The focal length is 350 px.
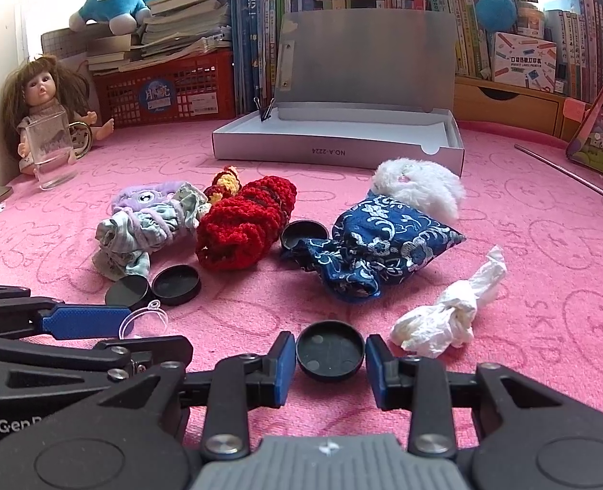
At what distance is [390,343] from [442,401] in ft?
0.36

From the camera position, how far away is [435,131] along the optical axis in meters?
0.51

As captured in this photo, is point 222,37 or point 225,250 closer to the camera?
point 225,250

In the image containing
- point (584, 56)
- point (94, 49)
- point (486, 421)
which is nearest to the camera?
point (486, 421)

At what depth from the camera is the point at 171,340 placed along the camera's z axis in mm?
159

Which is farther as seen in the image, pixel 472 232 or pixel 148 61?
pixel 148 61

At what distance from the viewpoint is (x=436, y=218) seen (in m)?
0.24

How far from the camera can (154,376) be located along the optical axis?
83 millimetres

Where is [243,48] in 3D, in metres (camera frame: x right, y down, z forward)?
(-0.118, -0.378, 0.609)

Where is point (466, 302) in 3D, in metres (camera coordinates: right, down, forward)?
(0.082, 0.028, 0.163)

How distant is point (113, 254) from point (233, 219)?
100 millimetres

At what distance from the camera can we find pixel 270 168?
15.71 inches

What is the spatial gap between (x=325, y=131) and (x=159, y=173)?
9.93 inches

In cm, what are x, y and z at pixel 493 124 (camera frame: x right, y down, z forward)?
(33.0, -21.4, 53.2)

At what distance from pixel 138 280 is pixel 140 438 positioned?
0.18 meters

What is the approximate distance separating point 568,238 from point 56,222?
0.52 m

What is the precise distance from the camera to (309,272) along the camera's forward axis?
233 mm

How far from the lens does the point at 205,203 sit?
0.26 m

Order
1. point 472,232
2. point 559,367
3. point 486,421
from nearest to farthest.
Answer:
point 486,421 → point 559,367 → point 472,232

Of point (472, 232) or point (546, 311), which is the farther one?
point (472, 232)

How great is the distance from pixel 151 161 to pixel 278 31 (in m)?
0.36

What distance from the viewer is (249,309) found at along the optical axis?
0.21 m

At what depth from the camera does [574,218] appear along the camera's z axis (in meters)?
0.28
